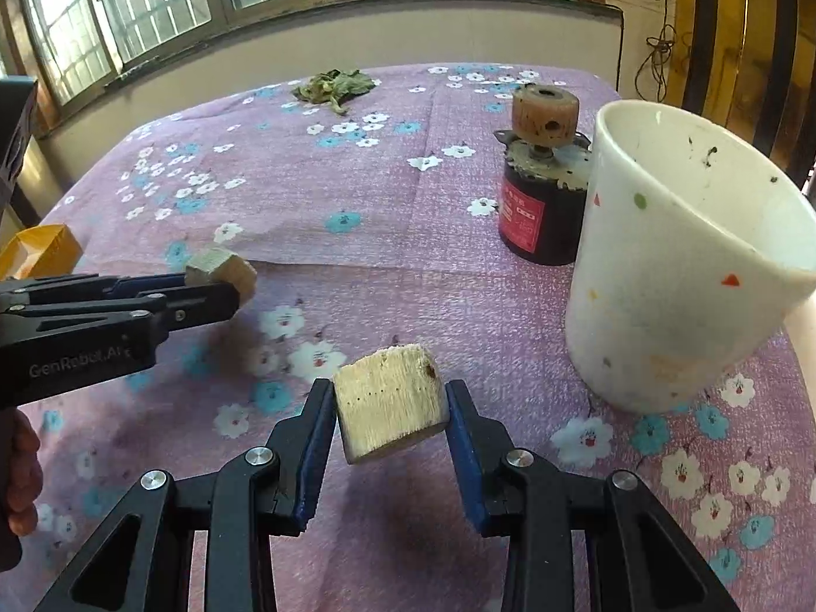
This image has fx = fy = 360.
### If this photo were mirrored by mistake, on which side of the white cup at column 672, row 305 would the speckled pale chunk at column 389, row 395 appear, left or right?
Right

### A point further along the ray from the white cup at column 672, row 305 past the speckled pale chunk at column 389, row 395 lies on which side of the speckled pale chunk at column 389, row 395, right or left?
Left

